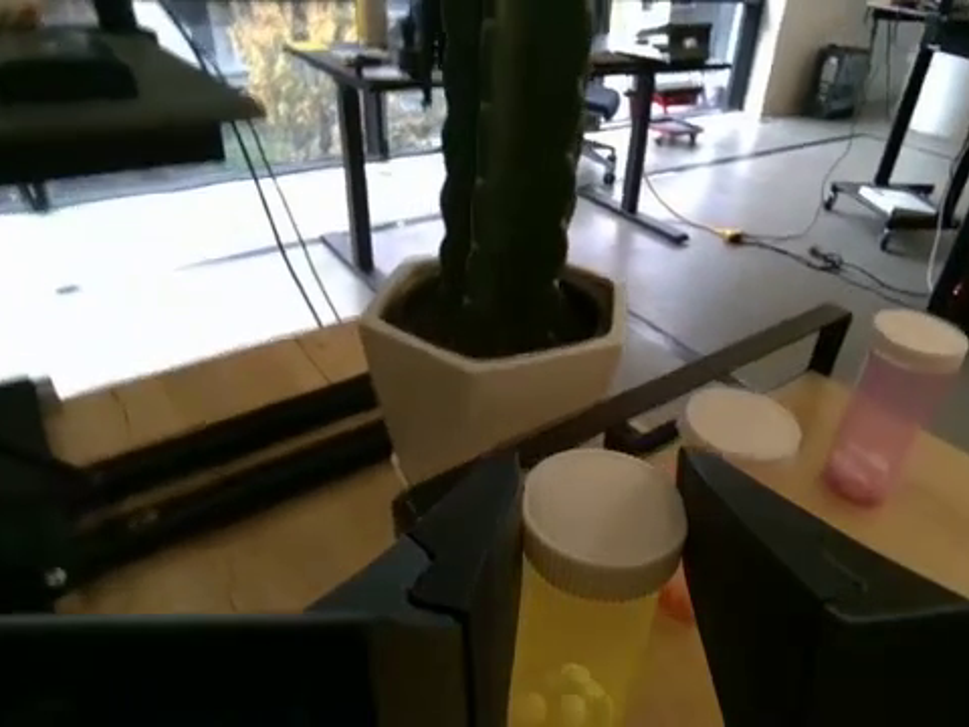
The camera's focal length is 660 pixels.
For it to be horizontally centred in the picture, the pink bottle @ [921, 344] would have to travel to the left.
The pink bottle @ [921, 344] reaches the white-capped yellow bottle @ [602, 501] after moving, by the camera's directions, 10 cm to the left, 3 cm down and 9 cm back.
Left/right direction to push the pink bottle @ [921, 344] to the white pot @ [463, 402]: left.
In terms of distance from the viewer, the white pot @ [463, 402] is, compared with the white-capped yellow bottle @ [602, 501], farther.
